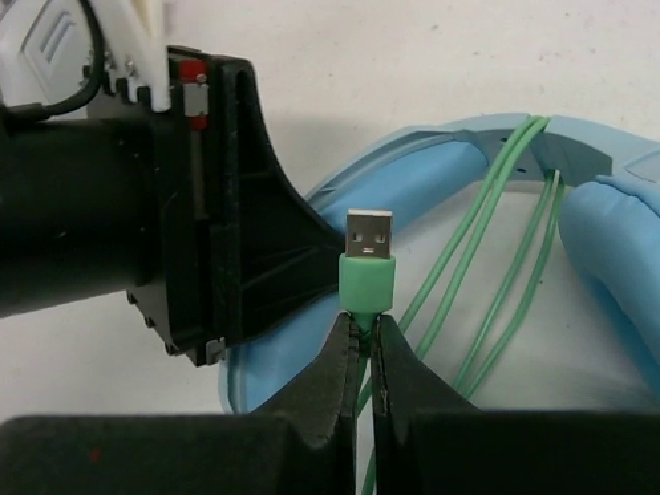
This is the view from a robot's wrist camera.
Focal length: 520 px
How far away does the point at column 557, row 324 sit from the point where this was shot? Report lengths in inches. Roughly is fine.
8 in
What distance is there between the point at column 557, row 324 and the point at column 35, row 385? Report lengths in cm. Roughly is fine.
33 cm
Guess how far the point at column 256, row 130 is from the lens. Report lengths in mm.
173 mm
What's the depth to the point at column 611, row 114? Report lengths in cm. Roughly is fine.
22 cm
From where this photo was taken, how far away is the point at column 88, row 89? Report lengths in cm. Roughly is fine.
16 cm
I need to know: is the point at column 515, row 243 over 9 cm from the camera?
yes
